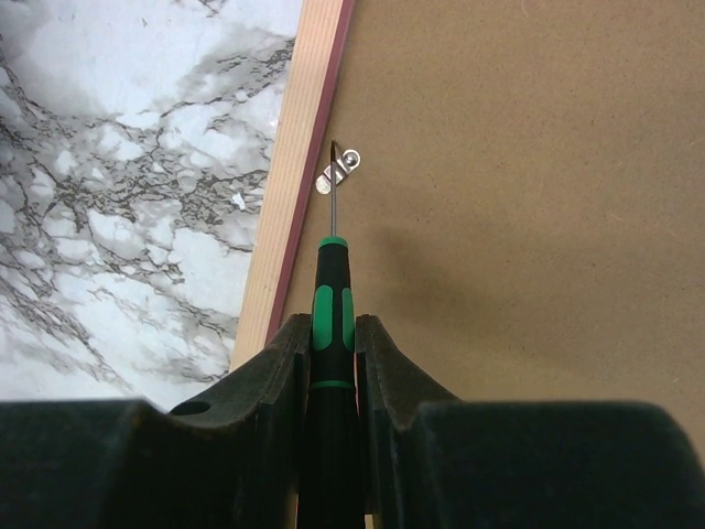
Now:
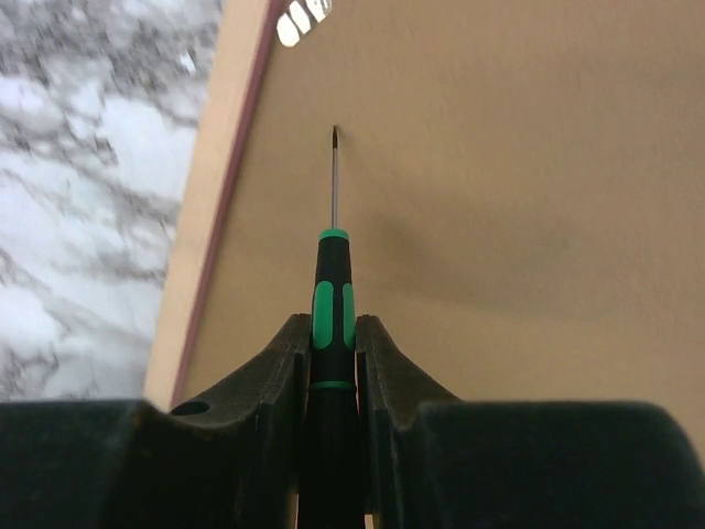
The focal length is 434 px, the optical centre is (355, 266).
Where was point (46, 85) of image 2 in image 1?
[133, 221]
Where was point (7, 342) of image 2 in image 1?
hidden
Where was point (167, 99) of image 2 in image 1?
[224, 231]
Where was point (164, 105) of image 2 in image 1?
[221, 235]
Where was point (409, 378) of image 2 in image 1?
on the gripper
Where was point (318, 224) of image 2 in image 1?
hidden
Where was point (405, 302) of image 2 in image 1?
hidden
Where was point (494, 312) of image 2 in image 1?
hidden
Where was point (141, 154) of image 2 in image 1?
[203, 276]
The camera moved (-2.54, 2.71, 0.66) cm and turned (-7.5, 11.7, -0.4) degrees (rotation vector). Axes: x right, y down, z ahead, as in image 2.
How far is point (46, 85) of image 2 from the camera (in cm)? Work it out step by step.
Match in image 1: (133, 221)
Lens distortion: small
Without the rotation = (133, 221) rotated by (7.5, -11.7, 0.4) degrees = (-1, 149)
Shift in y = 149 - 85 = 64 px
Pixels from centre = 149 - 266 = -117 px
Depth = (focal length * move down - pixels from centre * move ahead) / shift = (434 * 2.71 - (-117) * 0.66) / 64 = (1176.14 - (-77.22)) / 64 = 1253.36 / 64 = 19.6 cm
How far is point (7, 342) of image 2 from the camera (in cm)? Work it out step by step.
Match in image 1: hidden, so can't triangulate
Depth by eye: about 24.6 cm
